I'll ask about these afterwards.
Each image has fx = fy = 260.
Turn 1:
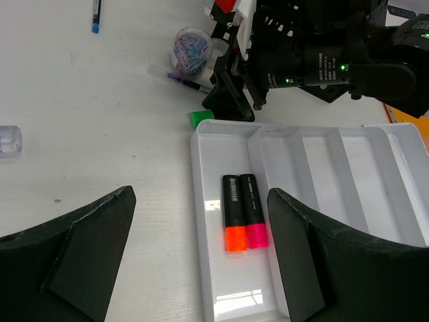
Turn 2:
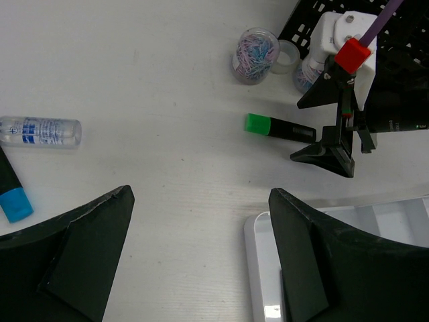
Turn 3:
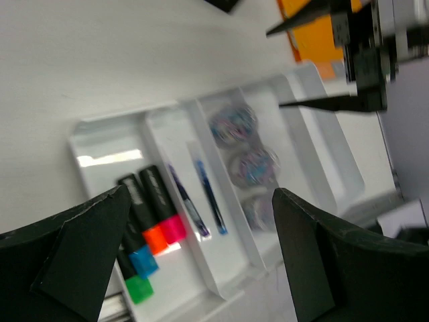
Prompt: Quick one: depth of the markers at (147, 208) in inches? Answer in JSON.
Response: {"result_in": 12.9}

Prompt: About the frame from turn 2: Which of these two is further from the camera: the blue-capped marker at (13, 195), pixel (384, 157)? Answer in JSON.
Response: {"result": "pixel (384, 157)"}

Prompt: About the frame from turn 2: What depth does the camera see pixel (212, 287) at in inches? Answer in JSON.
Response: {"result_in": 12.5}

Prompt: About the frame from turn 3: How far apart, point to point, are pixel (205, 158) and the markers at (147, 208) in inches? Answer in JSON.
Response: {"result_in": 4.5}

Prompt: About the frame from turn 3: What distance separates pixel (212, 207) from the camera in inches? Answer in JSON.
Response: {"result_in": 14.9}

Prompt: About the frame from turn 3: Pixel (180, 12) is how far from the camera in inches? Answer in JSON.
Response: {"result_in": 16.3}

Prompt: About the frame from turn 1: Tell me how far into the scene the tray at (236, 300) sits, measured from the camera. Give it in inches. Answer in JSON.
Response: {"result_in": 13.2}

